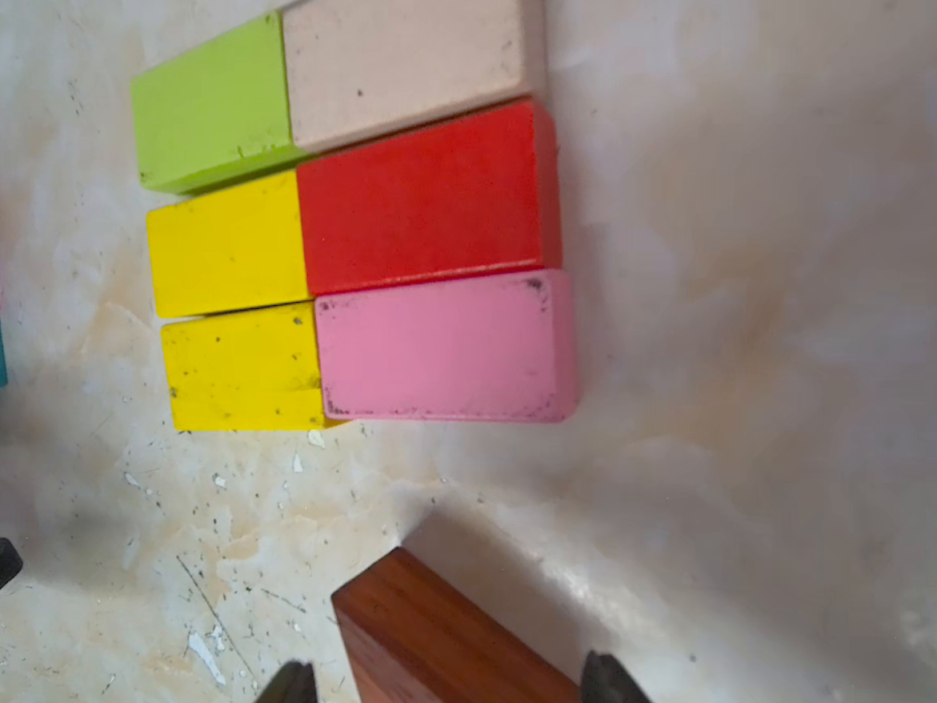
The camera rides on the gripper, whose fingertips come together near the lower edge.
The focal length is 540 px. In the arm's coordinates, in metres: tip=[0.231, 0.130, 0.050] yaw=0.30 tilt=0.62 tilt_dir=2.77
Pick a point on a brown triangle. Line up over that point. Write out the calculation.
Brown triangle: pixel (452, 685)
Where the gripper would land: (533, 589)
Offset right in the image ≈ -0.009 m
Offset up in the image ≈ -0.012 m
Image right, in the arm's axes = (cos(yaw), sin(yaw)) = (cos(0.30), sin(0.30)) = (0.955, 0.296)
Image up, in the arm's axes = (-sin(yaw), cos(yaw)) = (-0.296, 0.955)
Move = offset right × image right + offset up × image up = -0.009 × (0.955, 0.296) + (-0.012) × (-0.296, 0.955) = (-0.005, -0.014) m
Target = tip + move = (0.231, 0.130) + (-0.005, -0.014) = (0.226, 0.116) m
Distance to move = √((-0.005)² + (-0.014)²) = 0.015 m
Lined up before the move (within 0.02 m)? 0.015 < 0.02, so yes
